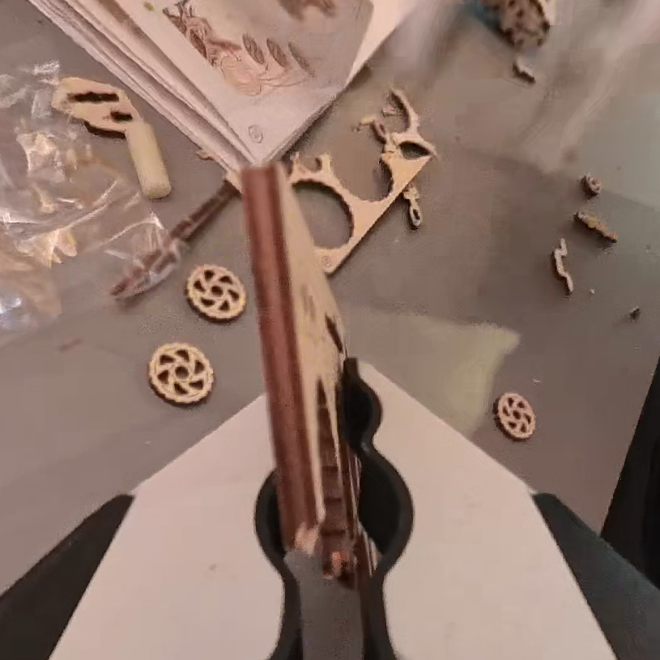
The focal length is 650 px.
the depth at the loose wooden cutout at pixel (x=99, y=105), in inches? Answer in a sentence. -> The loose wooden cutout at pixel (x=99, y=105) has a depth from the camera of 10.0 inches.
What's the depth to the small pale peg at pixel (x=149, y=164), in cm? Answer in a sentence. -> The small pale peg at pixel (x=149, y=164) has a depth from the camera of 24.6 centimetres.
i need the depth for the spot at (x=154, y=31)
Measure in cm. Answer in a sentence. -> The distance between the lens and the spot at (x=154, y=31) is 25.7 centimetres.
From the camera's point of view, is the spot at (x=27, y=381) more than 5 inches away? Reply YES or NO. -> YES
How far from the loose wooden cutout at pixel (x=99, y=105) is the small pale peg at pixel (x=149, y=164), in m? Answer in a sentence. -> The Euclidean distance from the small pale peg at pixel (x=149, y=164) to the loose wooden cutout at pixel (x=99, y=105) measures 0.029 metres.
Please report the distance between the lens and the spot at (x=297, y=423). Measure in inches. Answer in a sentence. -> In this image, the depth of the spot at (x=297, y=423) is roughly 2.6 inches.
